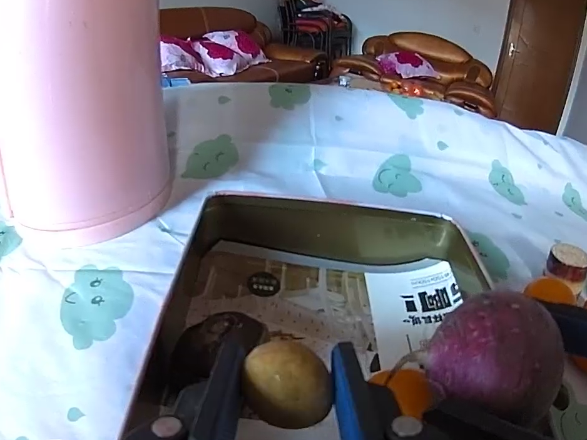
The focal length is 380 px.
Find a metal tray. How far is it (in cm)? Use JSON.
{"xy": [330, 220], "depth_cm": 22.1}
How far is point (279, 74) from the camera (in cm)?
260.6
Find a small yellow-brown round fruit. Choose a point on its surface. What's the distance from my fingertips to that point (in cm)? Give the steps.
Where the fingertips would meet: at (286, 357), depth ≈ 13.1 cm
Small yellow-brown round fruit: at (287, 383), depth ≈ 10.0 cm
Ahead = object depth - fingertip depth = 10.0 - 13.1 = -3.1 cm
Right of the fingertips ≈ 0.0 cm
Down from the fingertips ≈ -0.1 cm
Distance = √(ahead² + right² + down²) = √((-3.1)² + 0.0² + (-0.1)²) = 3.1 cm
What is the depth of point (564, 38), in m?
2.751
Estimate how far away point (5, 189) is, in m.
0.213
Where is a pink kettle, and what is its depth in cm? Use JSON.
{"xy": [72, 74], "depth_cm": 17.8}
